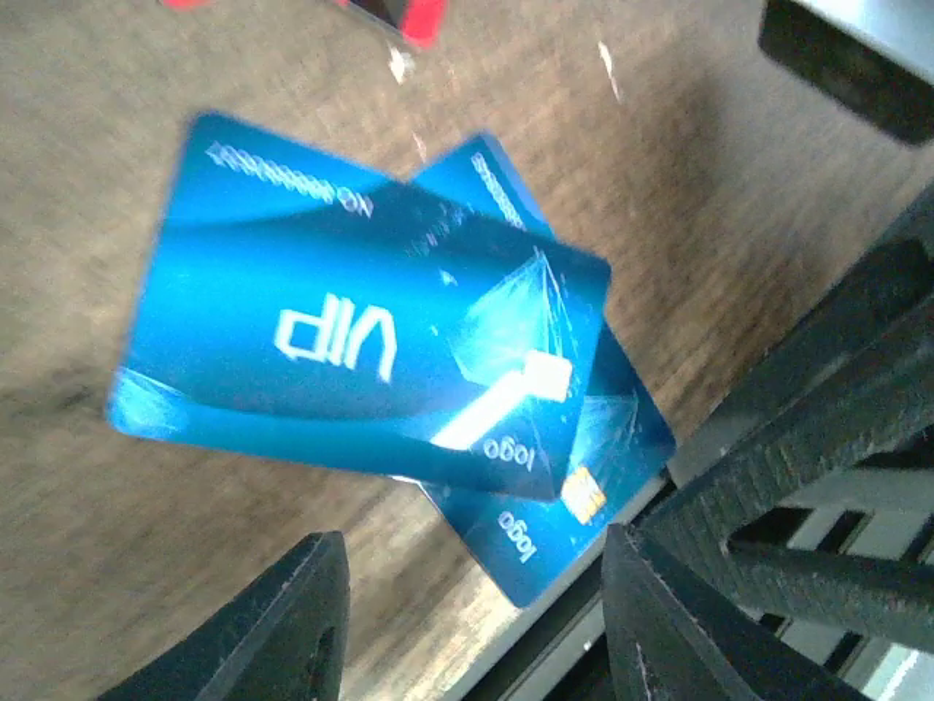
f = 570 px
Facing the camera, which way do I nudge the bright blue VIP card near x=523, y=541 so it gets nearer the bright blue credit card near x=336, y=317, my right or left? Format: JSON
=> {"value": "right"}
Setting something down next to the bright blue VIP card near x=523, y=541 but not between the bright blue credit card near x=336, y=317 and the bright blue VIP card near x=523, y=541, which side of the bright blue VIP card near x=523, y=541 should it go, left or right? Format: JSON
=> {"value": "right"}
